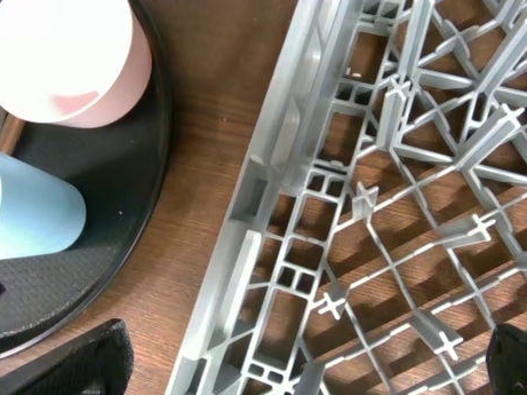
Only counting the approach direction, the rack at column 457, row 172 is forward of the fingertip plane by 0.16 metres.
The TCP must translate sideways to align with the rack at column 457, row 172, by 0.10 metres to the right.
